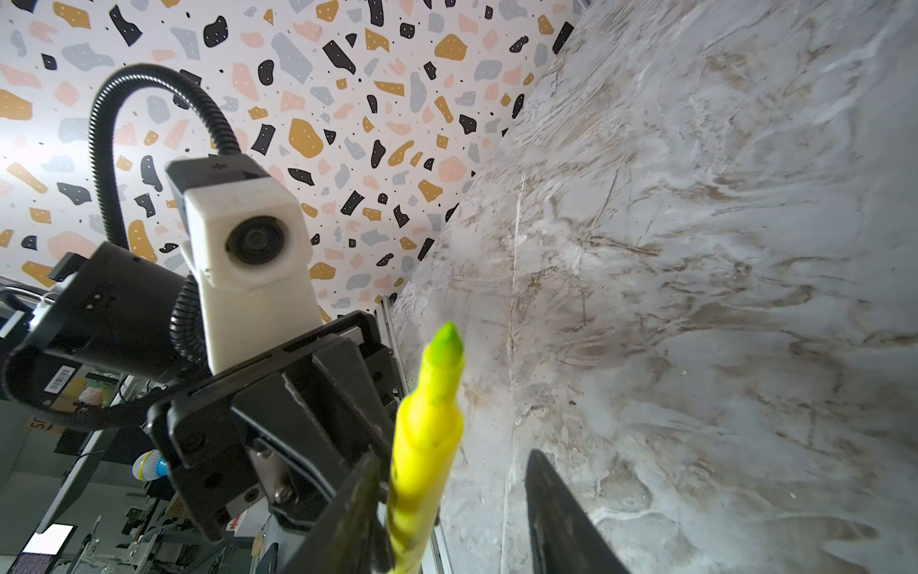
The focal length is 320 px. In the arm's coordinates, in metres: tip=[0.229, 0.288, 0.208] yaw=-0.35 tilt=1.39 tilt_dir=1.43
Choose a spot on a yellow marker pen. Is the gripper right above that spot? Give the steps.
Yellow marker pen: at (428, 419)
Spot straight below the gripper: (699, 556)
Offset right in the image ≈ 0.028 m, after correcting for the viewing angle (in raw pixels, the point is left of the landing spot)
Offset up in the image ≈ -0.006 m, after correcting for the viewing angle (in raw pixels, the point is above the landing spot)
Image right, in the arm's axes = (cos(yaw), sin(yaw)) = (cos(-0.35), sin(-0.35)) = (0.939, -0.343)
Image up, in the arm's axes = (-sin(yaw), cos(yaw)) = (0.343, 0.939)
Move = offset right * image right + offset up * image up = 0.028 * (0.939, -0.343) + (-0.006) * (0.343, 0.939) = (0.024, -0.015) m
Goal = tip + move = (0.229, 0.288) + (0.024, -0.015) = (0.253, 0.273) m
Length of the move = sqrt(0.024^2 + (-0.015)^2) = 0.028 m
Lined up (within 0.02 m)? 0.028 >= 0.02, so no
